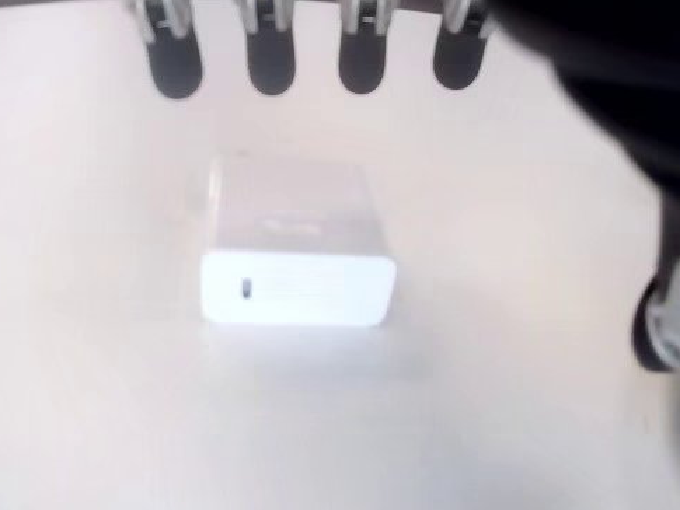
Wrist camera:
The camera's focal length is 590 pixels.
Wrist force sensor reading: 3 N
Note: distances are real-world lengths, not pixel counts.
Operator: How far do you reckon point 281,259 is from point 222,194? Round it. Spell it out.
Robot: four centimetres
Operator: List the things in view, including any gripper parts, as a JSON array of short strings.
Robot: ["white charger", "robot gripper fingers", "white surface"]
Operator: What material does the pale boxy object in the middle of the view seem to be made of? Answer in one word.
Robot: Plastic
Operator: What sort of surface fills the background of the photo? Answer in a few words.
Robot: A plain, whitish flat surface
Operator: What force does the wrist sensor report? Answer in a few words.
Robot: 3 N
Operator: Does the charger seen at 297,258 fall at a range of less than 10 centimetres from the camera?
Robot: no
